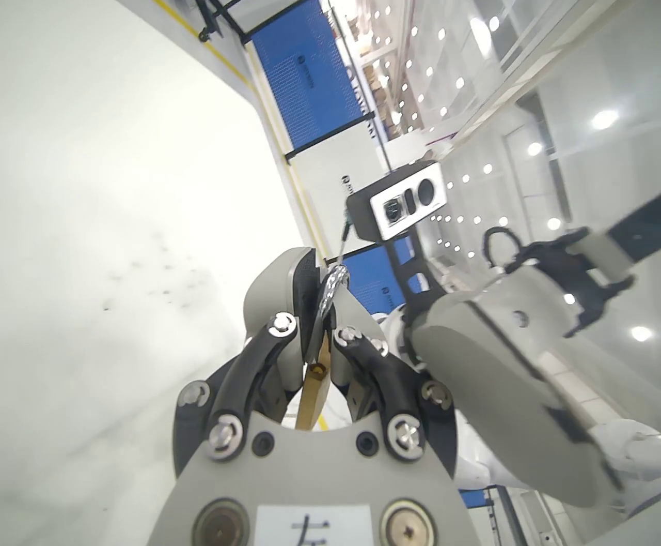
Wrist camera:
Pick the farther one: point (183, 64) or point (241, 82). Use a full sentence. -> As for point (183, 64) and point (241, 82), the farther away is point (241, 82).
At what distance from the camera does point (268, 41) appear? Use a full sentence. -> From where the picture was taken, point (268, 41) is about 2.79 m away.
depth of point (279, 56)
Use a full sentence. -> Measured from the camera, point (279, 56) is 2.81 m away.
